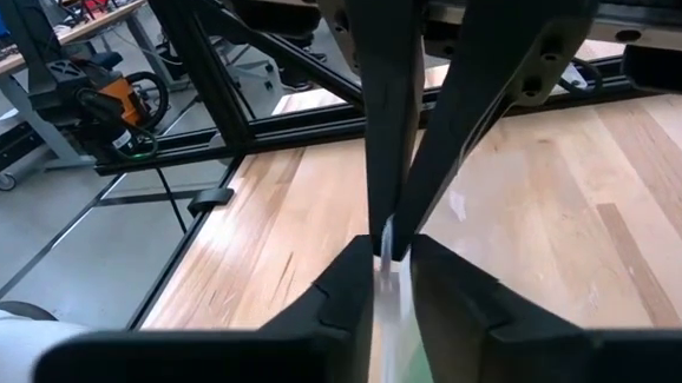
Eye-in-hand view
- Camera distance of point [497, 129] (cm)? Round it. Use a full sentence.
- Point [497, 129] has a depth from the camera of 44 cm.
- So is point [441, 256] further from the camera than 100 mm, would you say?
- no
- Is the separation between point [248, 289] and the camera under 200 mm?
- no
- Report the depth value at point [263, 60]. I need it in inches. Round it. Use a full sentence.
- From the viewpoint of this photo, point [263, 60] is 123 in away.
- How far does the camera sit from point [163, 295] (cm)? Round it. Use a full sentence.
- Point [163, 295] lies at roughly 38 cm from the camera.
